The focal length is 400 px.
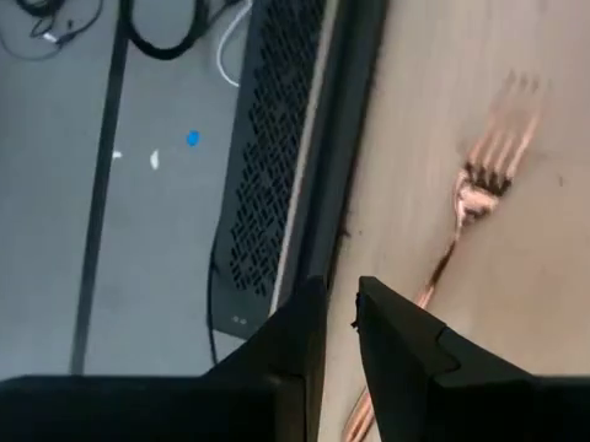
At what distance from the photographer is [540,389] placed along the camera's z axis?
0.118ft

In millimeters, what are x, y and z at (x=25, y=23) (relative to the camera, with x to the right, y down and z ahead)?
(-1107, -811, 1673)

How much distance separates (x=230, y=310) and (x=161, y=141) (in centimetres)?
96.6

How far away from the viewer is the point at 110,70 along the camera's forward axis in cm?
146.5

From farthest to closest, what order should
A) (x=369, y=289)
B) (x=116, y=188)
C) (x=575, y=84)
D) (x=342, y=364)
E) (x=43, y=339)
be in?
(x=43, y=339) > (x=116, y=188) > (x=342, y=364) > (x=575, y=84) > (x=369, y=289)

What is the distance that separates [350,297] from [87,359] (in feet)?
5.40

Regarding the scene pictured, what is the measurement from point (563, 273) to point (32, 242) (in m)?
1.92

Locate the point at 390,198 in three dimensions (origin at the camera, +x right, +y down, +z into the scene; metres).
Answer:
(0.044, -0.010, 0.183)

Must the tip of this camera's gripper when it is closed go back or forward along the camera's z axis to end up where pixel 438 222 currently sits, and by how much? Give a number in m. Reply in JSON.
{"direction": "forward", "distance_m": 0.065}

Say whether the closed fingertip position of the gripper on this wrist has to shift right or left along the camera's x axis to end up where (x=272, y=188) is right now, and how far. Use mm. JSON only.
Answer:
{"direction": "left", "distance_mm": 43}

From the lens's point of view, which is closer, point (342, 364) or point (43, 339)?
point (342, 364)

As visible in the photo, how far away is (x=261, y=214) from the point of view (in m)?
0.53

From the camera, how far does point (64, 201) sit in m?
1.58

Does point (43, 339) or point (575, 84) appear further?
point (43, 339)

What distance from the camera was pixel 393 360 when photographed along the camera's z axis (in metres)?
0.08

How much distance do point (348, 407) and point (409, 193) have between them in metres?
0.11

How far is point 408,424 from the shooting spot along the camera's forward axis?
0.07 meters

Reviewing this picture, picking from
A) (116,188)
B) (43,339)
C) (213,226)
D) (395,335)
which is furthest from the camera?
(43,339)

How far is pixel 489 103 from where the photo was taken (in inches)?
6.49

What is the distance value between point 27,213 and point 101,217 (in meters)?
0.43

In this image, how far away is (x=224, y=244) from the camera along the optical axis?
0.56 metres

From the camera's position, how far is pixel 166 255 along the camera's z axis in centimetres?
135.4

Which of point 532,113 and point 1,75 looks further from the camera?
point 1,75

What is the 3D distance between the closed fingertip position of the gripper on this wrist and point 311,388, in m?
0.05

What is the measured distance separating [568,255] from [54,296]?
1825 millimetres

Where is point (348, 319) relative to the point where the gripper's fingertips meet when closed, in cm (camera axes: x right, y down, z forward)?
(1.1, 2.8, 8.2)

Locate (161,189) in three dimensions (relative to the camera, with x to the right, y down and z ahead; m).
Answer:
(-0.448, -0.105, 1.361)
